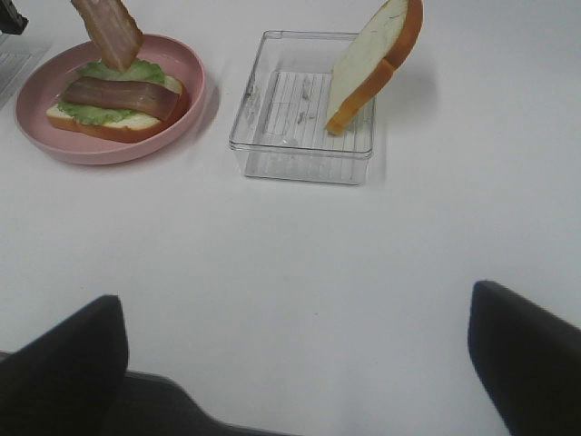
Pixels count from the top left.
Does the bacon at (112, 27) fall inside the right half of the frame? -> No.
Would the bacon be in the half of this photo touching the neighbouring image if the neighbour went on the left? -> Yes.
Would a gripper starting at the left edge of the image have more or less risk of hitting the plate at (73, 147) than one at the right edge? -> More.
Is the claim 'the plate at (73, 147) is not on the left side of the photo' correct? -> No.
